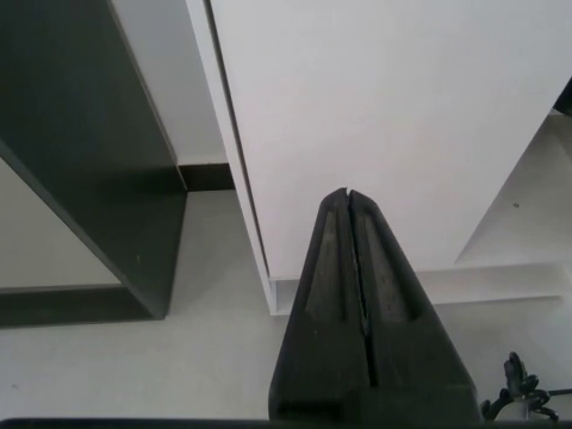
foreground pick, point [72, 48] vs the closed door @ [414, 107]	The closed door @ [414, 107].
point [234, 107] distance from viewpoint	29 centimetres.
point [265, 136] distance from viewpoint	31 centimetres.
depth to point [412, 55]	25 centimetres.
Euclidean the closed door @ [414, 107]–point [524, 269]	47 centimetres.
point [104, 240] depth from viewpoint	45 centimetres.
